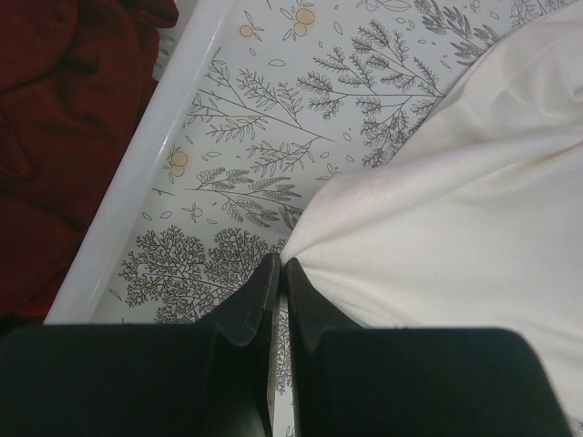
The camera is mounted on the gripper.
Relative to the camera, pixel column 122, row 177 is deeper than pixel column 35, row 347 by 10 centimeters.
Of the pair pixel column 84, row 264 and pixel column 220, row 48, the one farther out is pixel column 220, row 48.
Pixel column 506, row 208 sits 24 centimeters from the camera.
The range from the camera to pixel column 536, row 65 is 26 centimeters.
A straight line from pixel column 536, row 65 to pixel column 84, row 264 would be 31 centimeters long.
Pixel column 122, row 177 and pixel column 220, row 48 are 15 centimeters apart.
The camera sees pixel column 531, row 265 at a depth of 24 centimeters.
